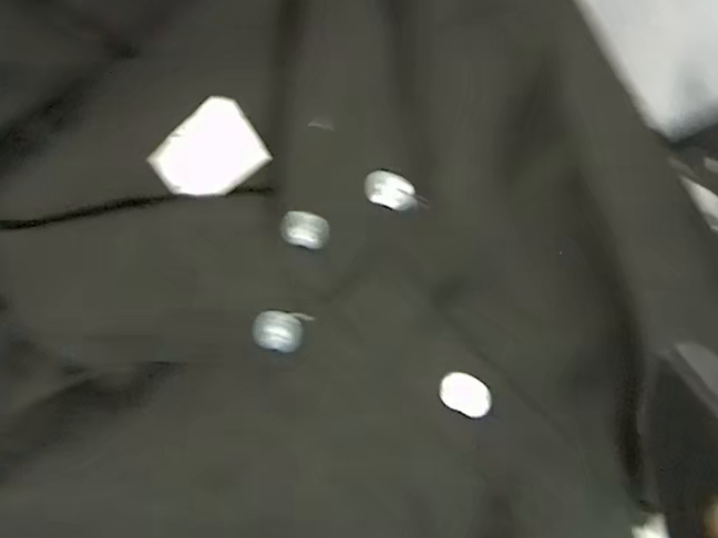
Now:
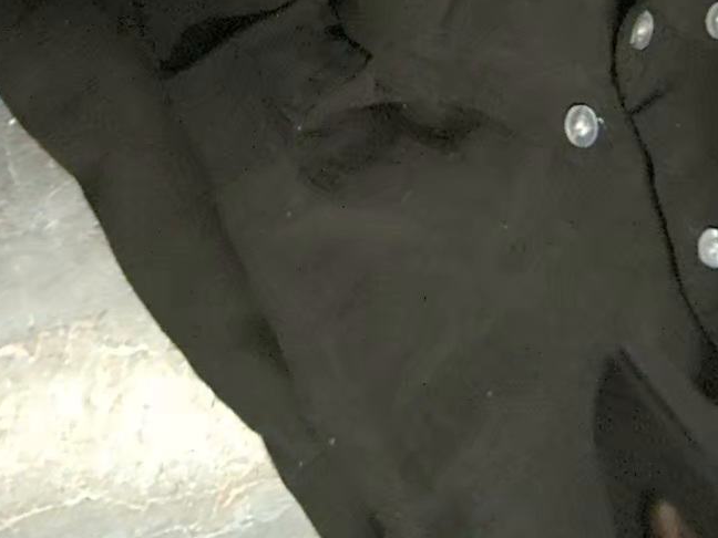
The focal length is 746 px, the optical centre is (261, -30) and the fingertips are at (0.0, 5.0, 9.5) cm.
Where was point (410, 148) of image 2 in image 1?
[86, 419]
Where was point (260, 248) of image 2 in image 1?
out of view
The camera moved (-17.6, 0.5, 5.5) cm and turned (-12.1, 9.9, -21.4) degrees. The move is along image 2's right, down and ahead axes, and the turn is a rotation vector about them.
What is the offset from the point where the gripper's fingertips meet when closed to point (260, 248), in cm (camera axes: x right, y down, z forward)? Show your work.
Match in image 1: out of view, so can't triangulate
Depth ~ 18.1 cm
Right of the camera ~ 0.0 cm
Down from the camera ~ 6.3 cm
Offset = (right, down, depth) - fingertips = (0.0, 6.3, 18.1) - (0.0, 5.0, 9.5) = (0.0, 1.3, 8.6) cm
Would closing now pinch that exact spot? no
